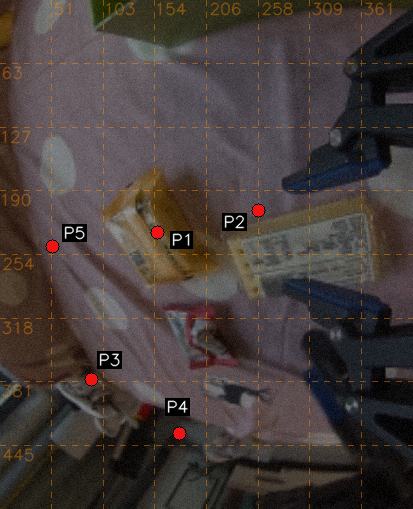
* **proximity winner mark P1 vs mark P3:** mark P1
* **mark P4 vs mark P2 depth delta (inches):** 62.6
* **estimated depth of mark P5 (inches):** 12.1
